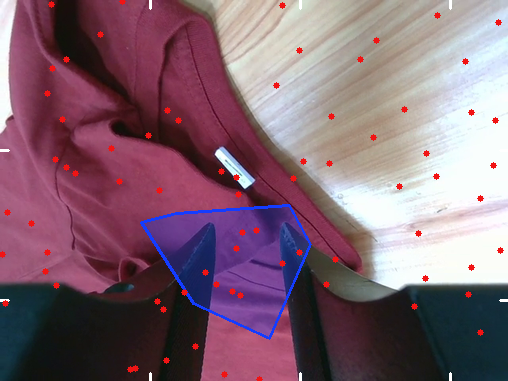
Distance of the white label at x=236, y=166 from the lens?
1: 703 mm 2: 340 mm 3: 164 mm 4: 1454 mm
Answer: 3
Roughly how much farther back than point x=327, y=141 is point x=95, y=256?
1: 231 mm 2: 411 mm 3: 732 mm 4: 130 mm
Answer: 4
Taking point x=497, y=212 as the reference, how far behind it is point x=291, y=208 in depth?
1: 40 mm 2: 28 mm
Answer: 1
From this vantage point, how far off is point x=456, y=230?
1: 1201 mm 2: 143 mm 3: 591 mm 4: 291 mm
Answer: 2
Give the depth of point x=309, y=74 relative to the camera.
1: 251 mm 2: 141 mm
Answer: 2
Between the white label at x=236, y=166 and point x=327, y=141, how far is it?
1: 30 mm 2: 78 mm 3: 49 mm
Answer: 3
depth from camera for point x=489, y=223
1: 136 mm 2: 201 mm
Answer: 1
